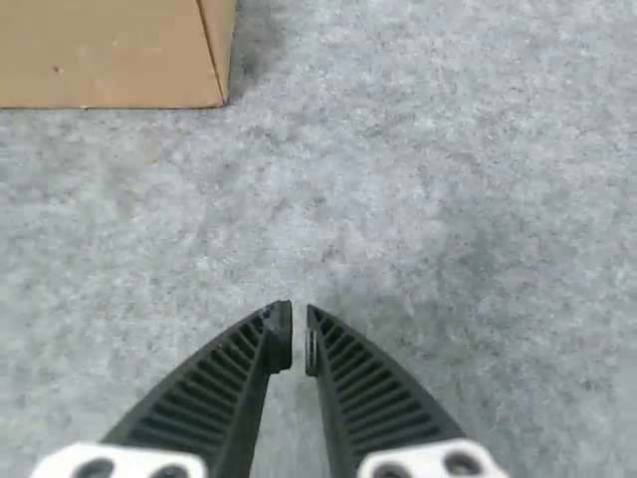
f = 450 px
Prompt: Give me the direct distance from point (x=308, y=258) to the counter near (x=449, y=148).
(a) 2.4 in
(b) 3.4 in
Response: (b) 3.4 in

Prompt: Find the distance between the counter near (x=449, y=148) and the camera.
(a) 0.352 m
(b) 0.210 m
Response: (b) 0.210 m

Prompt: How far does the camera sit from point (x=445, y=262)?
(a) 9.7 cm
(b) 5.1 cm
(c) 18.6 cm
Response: (c) 18.6 cm

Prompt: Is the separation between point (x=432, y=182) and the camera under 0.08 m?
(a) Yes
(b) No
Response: (b) No

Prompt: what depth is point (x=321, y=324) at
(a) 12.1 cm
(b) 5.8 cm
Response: (a) 12.1 cm

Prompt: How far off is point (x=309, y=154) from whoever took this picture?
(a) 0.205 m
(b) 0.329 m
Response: (a) 0.205 m

